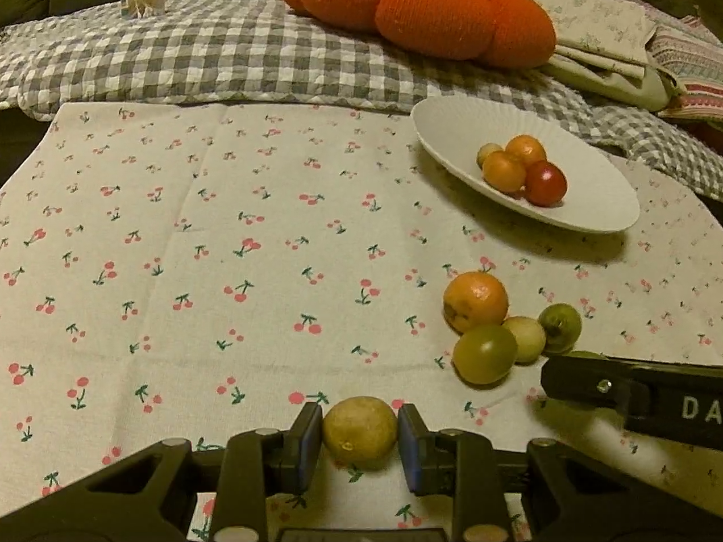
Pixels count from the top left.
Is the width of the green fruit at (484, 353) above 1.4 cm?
Yes
